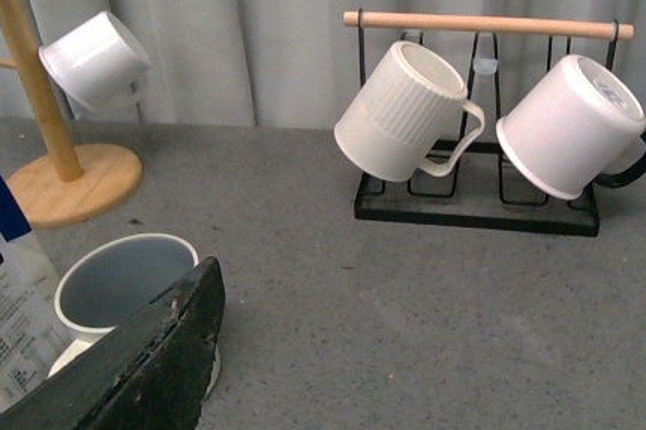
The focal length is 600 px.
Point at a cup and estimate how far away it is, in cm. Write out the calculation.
Location: (412, 95)
Edges: (374, 176), (452, 66)
Size in the image = √((452 − 374)² + (176 − 66)²) = 135 px
True size ≈ 11.5 cm
Distance from the camera = focal length × true size / size in the image = 600 × 11.5 / 135 = 51.1 cm
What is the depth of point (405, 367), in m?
0.418
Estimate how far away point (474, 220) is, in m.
0.547
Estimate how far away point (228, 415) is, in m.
0.385
